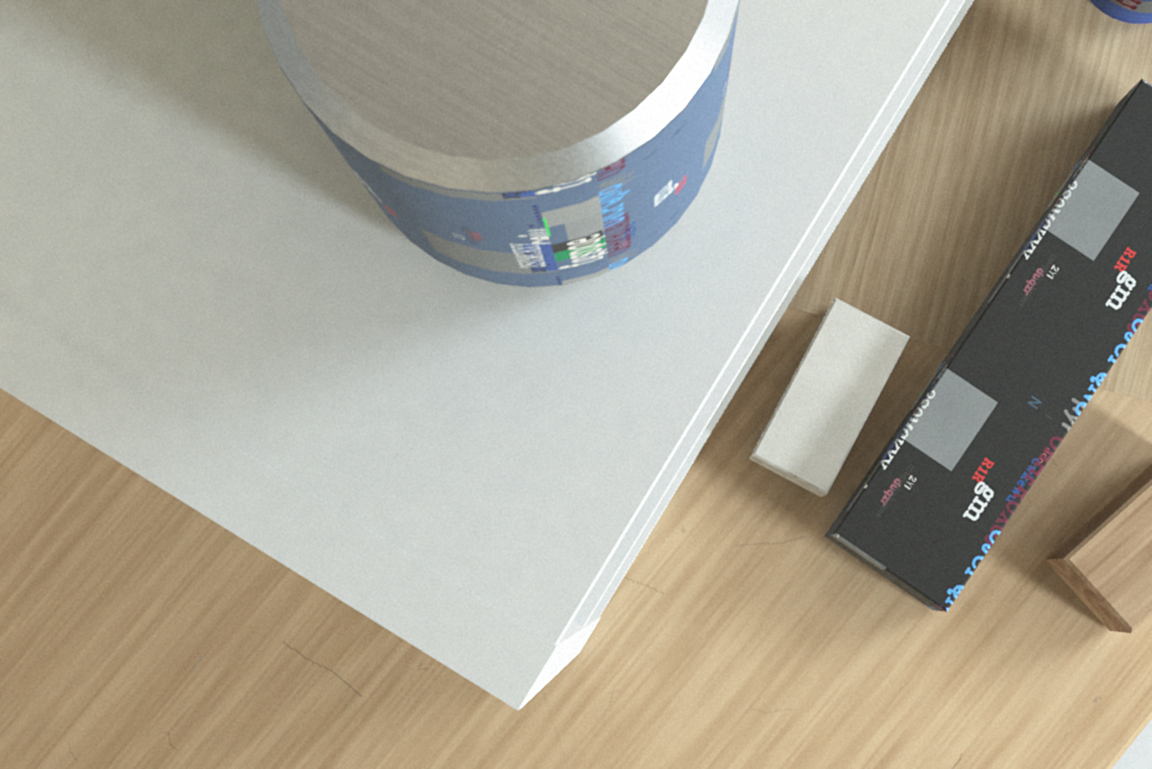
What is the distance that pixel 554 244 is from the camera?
36.4 centimetres

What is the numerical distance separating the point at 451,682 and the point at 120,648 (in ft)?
0.391

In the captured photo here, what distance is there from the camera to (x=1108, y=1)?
74.9 cm

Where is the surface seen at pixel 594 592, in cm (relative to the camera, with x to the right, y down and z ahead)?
(0.5, 5.6, 57.3)

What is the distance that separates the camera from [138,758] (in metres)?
0.750

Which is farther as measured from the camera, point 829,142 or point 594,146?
point 829,142

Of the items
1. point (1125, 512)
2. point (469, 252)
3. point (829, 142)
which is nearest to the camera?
point (469, 252)

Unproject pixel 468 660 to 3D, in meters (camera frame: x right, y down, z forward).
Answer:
(-0.021, 0.054, 0.411)

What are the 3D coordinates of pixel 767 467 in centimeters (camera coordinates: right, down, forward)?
(6.8, 2.9, 74.6)

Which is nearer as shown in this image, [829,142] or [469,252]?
[469,252]

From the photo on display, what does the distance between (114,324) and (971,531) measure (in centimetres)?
37.1

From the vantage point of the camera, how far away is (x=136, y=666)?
75.3 cm

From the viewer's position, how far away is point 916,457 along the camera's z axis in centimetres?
71.2

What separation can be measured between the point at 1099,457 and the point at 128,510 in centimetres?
34.6

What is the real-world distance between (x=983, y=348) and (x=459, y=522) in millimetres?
343

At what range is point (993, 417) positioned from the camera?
712 millimetres

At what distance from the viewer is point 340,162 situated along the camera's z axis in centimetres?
42.2

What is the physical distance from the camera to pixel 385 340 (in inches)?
16.46

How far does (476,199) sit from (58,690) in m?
0.485

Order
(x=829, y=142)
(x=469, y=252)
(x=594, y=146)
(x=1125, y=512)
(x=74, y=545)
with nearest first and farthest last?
1. (x=594, y=146)
2. (x=469, y=252)
3. (x=829, y=142)
4. (x=1125, y=512)
5. (x=74, y=545)

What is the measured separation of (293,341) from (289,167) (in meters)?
0.035

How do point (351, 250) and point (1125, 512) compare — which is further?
point (1125, 512)

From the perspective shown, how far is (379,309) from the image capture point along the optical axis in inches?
16.49
